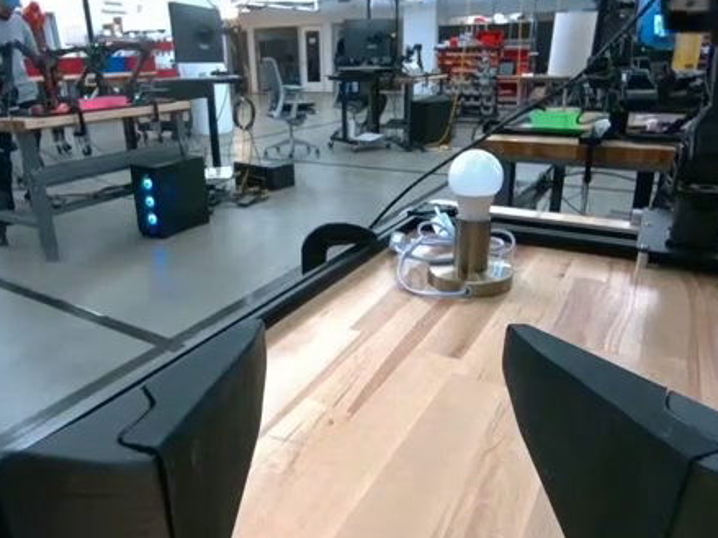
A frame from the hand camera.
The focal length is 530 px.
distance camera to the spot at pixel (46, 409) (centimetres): 161
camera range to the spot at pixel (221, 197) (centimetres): 391
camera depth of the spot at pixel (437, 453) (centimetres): 36
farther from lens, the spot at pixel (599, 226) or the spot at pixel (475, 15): spot at pixel (475, 15)
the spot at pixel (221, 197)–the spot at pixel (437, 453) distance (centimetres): 377
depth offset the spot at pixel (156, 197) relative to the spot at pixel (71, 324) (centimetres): 99
